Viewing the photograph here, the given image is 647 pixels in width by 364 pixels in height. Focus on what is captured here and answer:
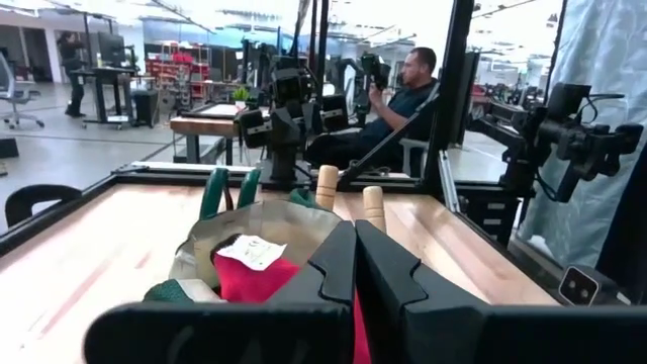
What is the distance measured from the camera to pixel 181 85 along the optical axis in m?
4.634

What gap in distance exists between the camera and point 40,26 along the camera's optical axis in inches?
173.12

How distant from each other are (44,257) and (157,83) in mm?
4907

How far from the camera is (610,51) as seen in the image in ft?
5.890

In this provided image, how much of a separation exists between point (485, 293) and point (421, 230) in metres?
0.193

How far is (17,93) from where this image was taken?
4.271 metres

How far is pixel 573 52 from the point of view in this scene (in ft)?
6.304

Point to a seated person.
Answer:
(404, 96)

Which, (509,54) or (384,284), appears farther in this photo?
(509,54)

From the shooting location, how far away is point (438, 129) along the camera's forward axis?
75.9cm

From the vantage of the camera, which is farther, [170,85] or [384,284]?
[170,85]

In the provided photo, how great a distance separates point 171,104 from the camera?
15.620 ft

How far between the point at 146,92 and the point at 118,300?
4.997 metres

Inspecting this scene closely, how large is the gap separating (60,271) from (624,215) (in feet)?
8.242

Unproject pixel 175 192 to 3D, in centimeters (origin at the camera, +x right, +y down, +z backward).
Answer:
(-32.0, 1.5, -69.6)

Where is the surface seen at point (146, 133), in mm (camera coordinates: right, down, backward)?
(-2468, -707, -4475)

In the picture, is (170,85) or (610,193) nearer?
(610,193)

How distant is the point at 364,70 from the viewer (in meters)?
1.944
